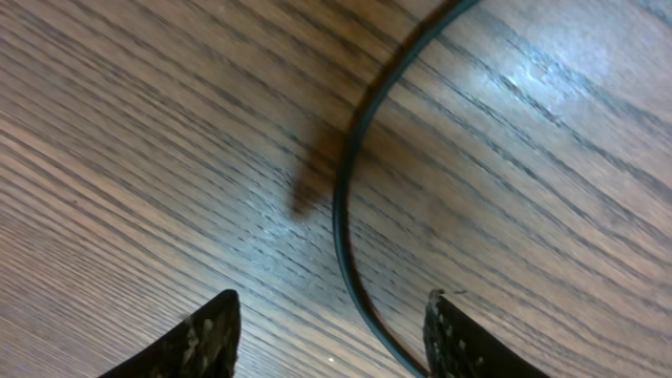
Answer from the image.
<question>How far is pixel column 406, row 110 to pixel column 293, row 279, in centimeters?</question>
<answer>Close to 7.2 cm.</answer>
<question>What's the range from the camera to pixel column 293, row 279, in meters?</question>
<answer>I'd estimate 0.125 m.</answer>
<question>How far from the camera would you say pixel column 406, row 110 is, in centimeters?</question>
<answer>Maybe 9.3 cm.</answer>
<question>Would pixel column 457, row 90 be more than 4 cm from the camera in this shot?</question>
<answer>yes</answer>
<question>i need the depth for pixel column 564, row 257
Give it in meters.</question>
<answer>Maybe 0.104 m.</answer>
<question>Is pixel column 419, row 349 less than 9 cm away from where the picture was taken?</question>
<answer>no</answer>
